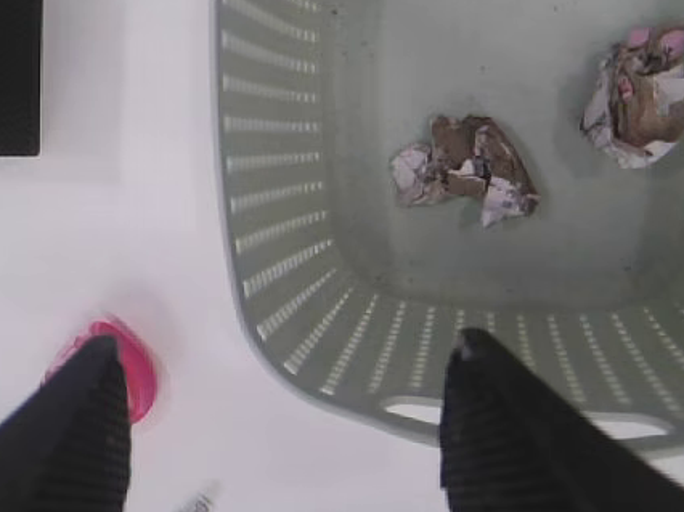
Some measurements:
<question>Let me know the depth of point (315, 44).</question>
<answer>approx. 28.1 cm</answer>
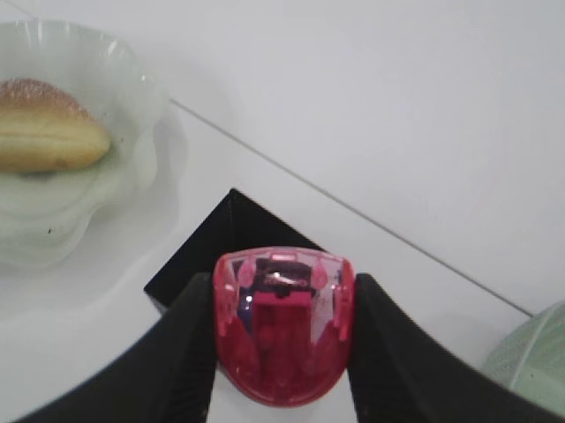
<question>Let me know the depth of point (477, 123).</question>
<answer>approx. 41.5 cm</answer>
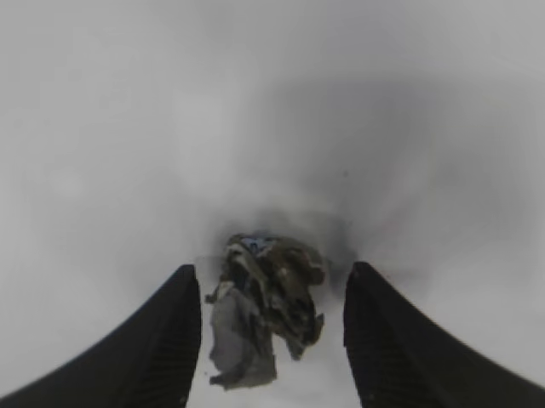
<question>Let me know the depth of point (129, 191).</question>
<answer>approx. 11.8 cm</answer>
